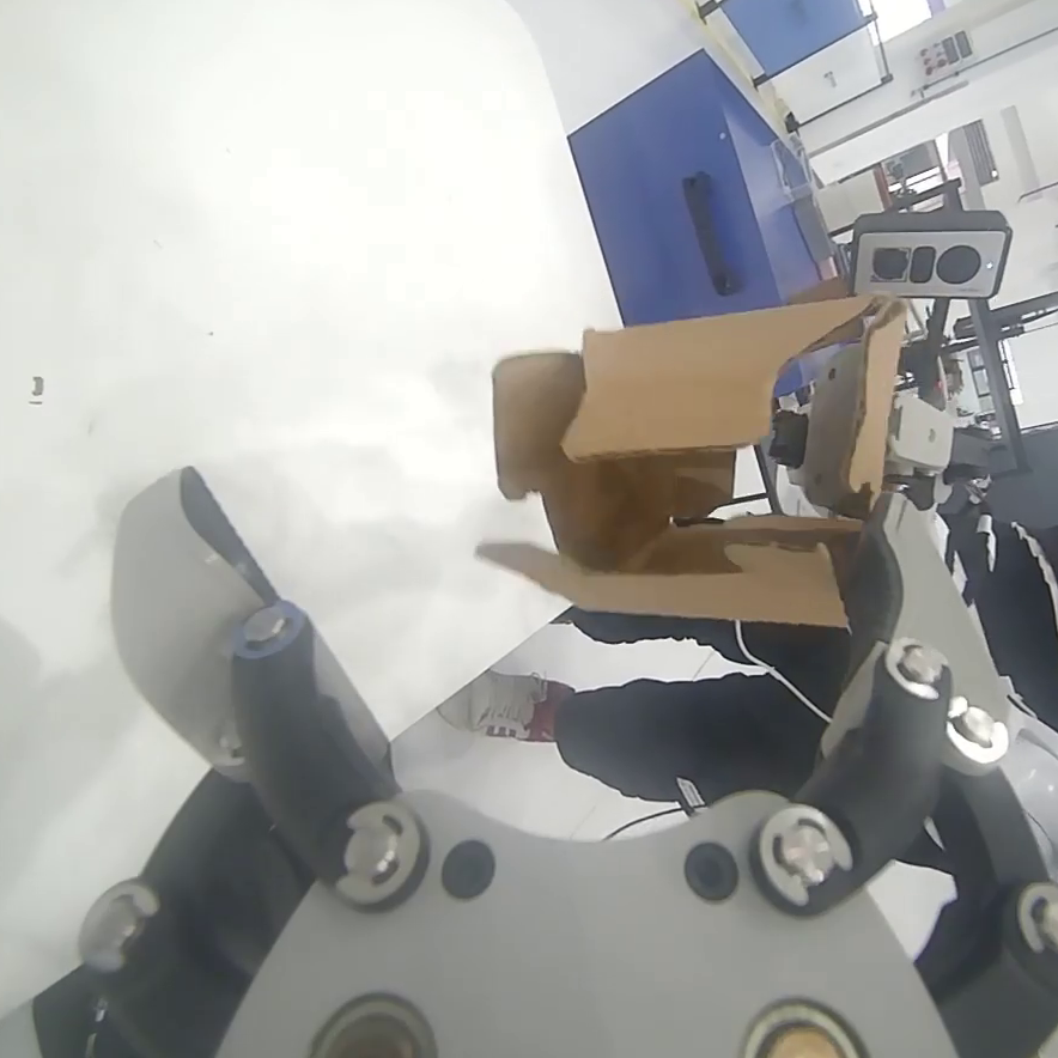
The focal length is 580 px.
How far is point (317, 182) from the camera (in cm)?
34.8
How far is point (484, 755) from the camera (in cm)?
120.1
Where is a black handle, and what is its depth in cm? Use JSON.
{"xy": [698, 186], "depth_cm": 64.7}
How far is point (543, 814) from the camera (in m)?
1.300
